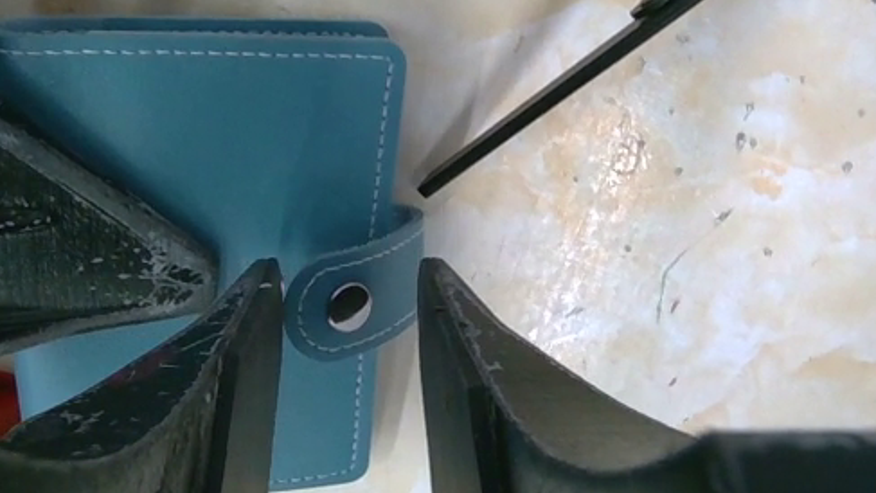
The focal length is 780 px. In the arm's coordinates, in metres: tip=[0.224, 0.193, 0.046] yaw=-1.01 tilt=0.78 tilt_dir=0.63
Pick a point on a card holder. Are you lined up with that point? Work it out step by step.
Card holder: at (234, 116)
Going straight down, the gripper lands at: (351, 272)
Gap right in the image ≈ -0.022 m
Gap up in the image ≈ 0.031 m
Image right, in the arm's axes = (cos(yaw), sin(yaw)) = (cos(-1.01), sin(-1.01)) = (0.532, -0.847)
Image up, in the arm's axes = (-sin(yaw), cos(yaw)) = (0.847, 0.532)
Move = gap right × image right + gap up × image up = -0.022 × (0.532, -0.847) + 0.031 × (0.847, 0.532) = (0.015, 0.035) m
Goal = tip + move = (0.224, 0.193) + (0.015, 0.035) = (0.239, 0.228) m
Length of the move = √(0.015² + 0.035²) = 0.038 m
Lined up (within 0.02 m)? 0.038 ≥ 0.02, so no
